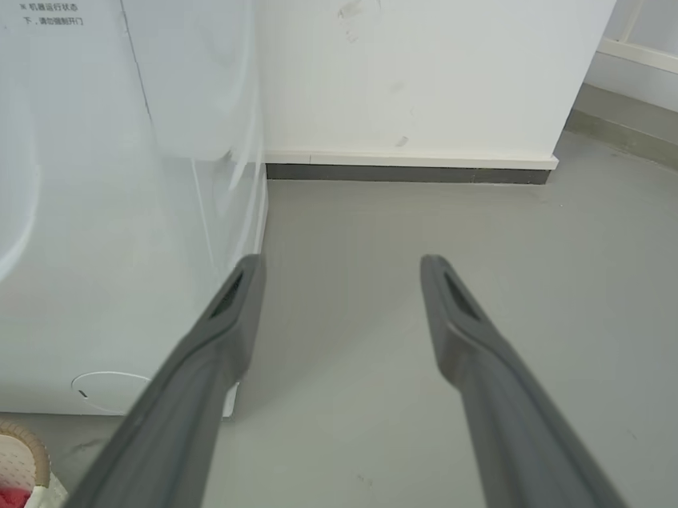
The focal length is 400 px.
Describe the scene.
A two-fingered grey gripper points out over a plain grey floor. A glossy white appliance stands on the left, with a white wall or panel behind it. Part of a basket with something red inside shows in the bottom left corner.
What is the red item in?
The red item is in a light-coloured basket with a tan rim.
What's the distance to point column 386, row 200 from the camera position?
roughly 91.2 cm
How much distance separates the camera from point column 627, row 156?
roughly 111.4 cm
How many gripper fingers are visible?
Two.
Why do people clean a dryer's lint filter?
Removing lint helps air flow so clothes dry faster and the risk of fire is lower.
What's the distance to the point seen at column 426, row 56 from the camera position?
roughly 77.8 cm
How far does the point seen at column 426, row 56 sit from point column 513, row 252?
roughly 43.1 cm
